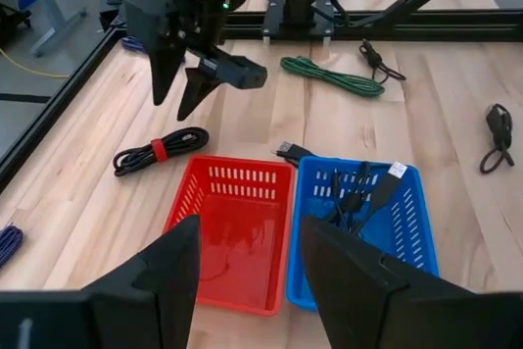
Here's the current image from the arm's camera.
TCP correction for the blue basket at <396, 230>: right by 164 mm, down by 106 mm
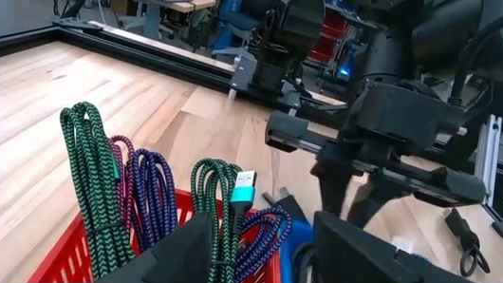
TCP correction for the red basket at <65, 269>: left by 94 mm, down by 40 mm
